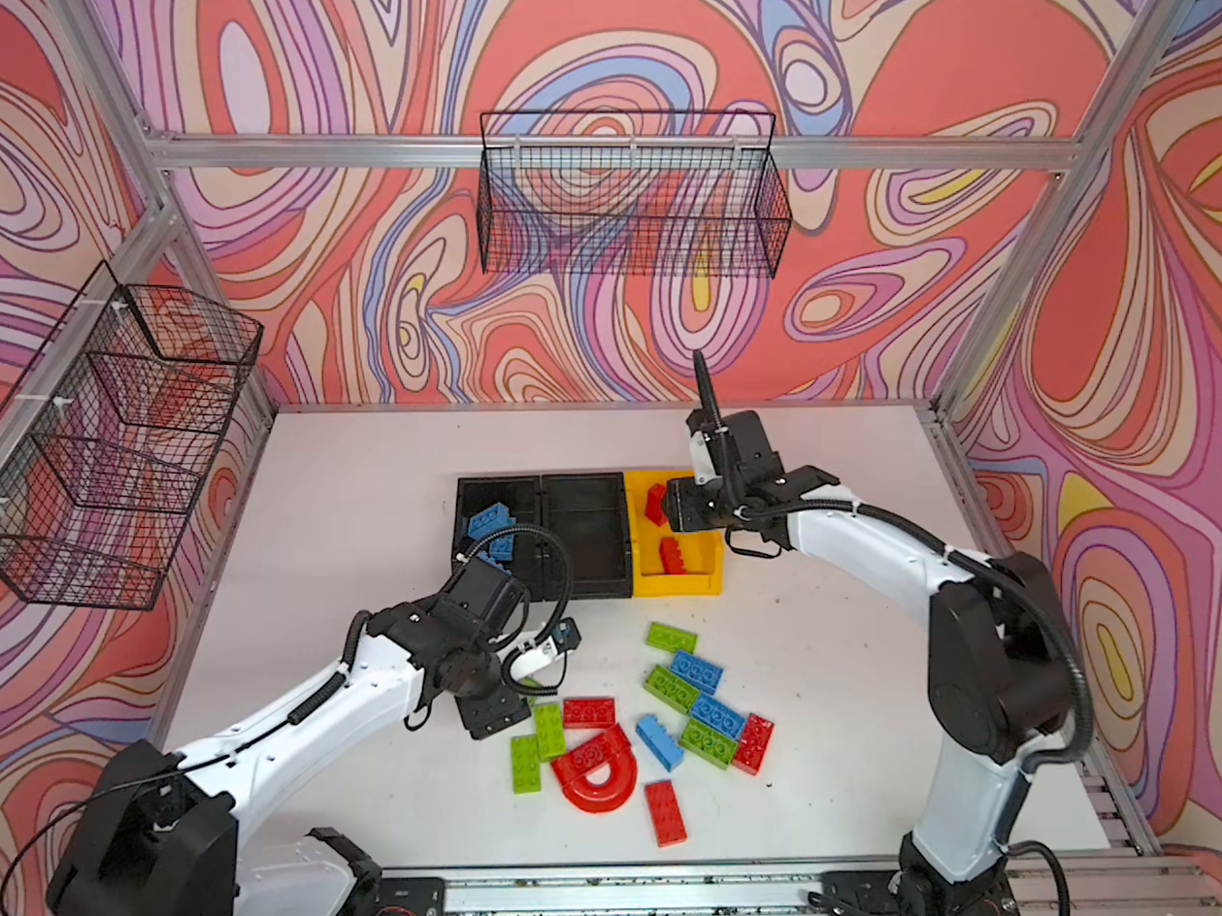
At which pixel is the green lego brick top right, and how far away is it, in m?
(682, 642), 0.948 m
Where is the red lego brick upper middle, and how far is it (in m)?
(671, 555), 1.016 m
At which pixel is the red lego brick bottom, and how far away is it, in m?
(669, 830), 0.793 m
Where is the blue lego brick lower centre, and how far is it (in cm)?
(724, 720), 86.6 cm
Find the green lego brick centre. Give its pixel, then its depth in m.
(666, 686), 0.894 m
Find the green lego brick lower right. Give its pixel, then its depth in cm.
(705, 742), 85.1 cm
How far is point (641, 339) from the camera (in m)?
1.20
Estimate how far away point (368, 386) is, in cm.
124.6
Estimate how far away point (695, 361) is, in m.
0.77
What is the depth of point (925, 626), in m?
0.53
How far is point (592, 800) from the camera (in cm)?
80.8
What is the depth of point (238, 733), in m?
0.47
